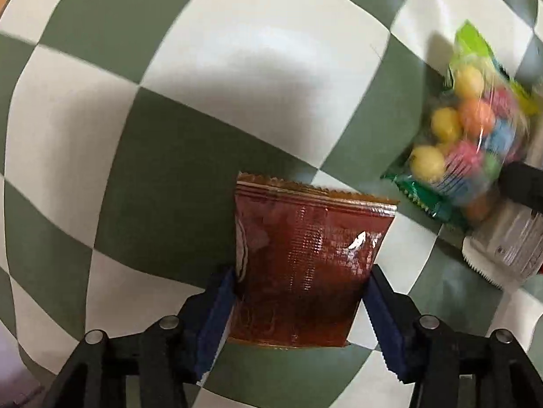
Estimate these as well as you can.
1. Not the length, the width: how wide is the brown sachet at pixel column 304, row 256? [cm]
5 cm
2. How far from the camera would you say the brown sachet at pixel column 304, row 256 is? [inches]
4 in
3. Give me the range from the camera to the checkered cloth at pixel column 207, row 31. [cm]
9 cm
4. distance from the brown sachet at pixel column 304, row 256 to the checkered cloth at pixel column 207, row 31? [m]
0.10 m
